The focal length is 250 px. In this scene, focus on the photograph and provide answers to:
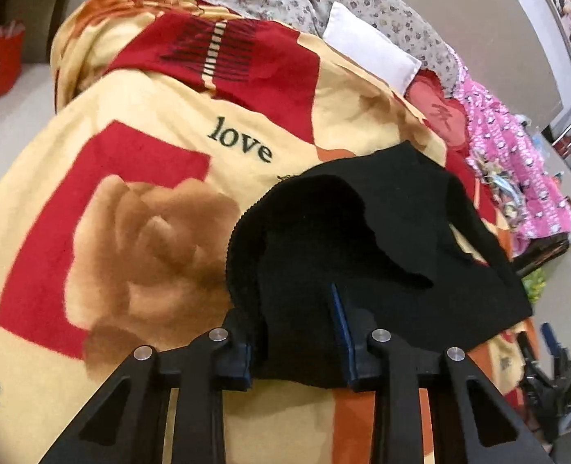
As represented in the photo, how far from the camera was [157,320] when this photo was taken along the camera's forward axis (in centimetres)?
9.6

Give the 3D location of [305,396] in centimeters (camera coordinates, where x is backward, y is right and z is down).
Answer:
(-10.6, 0.9, 8.2)

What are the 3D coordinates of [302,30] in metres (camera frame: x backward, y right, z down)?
(-0.623, 0.046, -0.652)

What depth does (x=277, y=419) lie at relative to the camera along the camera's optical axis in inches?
3.68

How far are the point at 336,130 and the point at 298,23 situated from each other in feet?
2.150

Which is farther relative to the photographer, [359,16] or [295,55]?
[359,16]

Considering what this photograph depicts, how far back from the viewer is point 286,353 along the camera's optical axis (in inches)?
3.76

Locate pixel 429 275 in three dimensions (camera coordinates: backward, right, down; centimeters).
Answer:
(-16.3, 10.6, 3.3)

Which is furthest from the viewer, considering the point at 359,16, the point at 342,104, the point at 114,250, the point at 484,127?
the point at 484,127

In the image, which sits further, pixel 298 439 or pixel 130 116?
pixel 130 116

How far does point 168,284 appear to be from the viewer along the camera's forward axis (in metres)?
0.106

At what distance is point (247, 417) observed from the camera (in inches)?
3.50

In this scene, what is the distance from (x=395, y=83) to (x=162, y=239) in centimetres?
91.4

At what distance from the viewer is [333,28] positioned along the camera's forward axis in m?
0.606

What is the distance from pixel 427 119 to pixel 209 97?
894 millimetres

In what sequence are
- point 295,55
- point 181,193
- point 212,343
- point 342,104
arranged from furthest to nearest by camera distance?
point 342,104 > point 295,55 > point 181,193 > point 212,343

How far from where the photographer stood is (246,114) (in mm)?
204

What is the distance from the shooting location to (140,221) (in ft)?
0.352

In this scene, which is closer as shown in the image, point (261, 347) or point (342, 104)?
point (261, 347)

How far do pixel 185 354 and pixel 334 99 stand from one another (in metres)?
0.297

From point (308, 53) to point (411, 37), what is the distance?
33.28 inches

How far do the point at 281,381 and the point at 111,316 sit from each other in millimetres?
84

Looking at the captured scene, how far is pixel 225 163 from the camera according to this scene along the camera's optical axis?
0.167m
